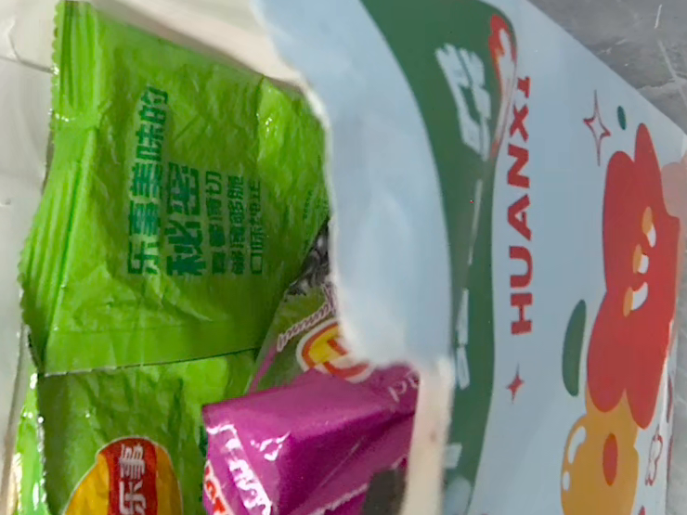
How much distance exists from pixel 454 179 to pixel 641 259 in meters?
0.101

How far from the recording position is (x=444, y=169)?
88 millimetres

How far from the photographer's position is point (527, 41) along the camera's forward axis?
116 mm

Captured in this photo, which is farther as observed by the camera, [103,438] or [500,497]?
[103,438]

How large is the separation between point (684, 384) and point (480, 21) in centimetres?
23.9

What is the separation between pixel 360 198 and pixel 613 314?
97 millimetres

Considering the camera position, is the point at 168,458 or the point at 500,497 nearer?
the point at 500,497

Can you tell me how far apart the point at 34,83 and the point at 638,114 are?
164mm

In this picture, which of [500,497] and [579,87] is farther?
[579,87]

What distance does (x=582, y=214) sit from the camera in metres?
0.134

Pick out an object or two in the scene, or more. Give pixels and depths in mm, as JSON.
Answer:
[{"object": "smaller green packet", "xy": [172, 184], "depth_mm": 181}]

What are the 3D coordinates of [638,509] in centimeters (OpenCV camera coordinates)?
(7.8, 6.0, 16.9)

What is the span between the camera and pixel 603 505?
147mm

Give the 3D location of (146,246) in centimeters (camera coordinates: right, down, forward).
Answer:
(-5.3, -0.4, 17.8)

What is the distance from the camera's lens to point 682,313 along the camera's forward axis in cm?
28.1

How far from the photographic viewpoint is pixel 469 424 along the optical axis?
10.0 centimetres

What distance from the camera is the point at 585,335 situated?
13.5 centimetres

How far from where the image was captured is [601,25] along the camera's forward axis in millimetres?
299
